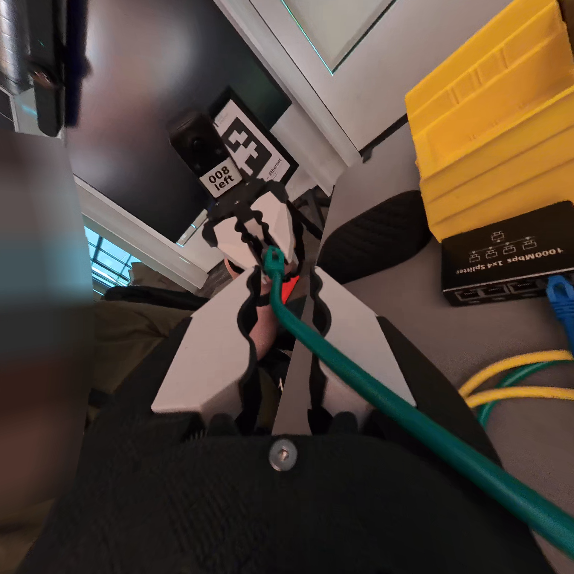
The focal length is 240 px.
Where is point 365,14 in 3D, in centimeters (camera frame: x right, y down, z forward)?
(60.9, -211.4, 187.0)

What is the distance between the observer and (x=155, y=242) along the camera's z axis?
4.572 meters

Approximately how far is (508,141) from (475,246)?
7.7 cm

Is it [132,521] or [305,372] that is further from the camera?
[305,372]

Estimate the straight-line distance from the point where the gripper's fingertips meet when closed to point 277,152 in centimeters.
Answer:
80.4

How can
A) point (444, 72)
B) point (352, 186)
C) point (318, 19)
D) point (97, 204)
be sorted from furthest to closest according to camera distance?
point (97, 204), point (318, 19), point (352, 186), point (444, 72)

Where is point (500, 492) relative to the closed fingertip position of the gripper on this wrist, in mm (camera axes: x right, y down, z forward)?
(43, 51, -108)

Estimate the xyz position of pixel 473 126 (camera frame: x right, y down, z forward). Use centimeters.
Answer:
(23.9, -20.6, 30.9)

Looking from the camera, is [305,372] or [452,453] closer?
[452,453]

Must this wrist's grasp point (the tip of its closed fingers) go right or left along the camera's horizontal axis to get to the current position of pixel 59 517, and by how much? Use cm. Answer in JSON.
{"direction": "left", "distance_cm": 4.1}

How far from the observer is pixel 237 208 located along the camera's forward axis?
240mm

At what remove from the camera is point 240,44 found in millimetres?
1029

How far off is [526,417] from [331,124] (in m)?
2.701

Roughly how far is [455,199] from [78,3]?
1811 millimetres

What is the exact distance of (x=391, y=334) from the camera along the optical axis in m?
0.087

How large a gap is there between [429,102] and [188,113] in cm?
29.4

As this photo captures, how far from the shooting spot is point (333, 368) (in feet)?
0.236

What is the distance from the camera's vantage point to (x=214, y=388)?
0.068 meters

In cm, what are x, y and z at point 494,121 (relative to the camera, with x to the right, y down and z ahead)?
(25.8, -20.5, 29.9)

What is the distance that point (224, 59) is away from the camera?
1081 millimetres

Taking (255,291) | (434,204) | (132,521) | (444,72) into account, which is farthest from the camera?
(444,72)

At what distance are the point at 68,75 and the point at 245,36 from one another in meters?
1.307

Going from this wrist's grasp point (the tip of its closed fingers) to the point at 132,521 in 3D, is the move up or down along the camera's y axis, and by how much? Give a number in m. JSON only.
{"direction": "down", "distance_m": 0.052}

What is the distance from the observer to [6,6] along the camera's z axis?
176.5cm

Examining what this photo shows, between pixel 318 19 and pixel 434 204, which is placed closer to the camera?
pixel 434 204

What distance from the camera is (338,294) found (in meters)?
0.108

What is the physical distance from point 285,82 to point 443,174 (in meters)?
2.338
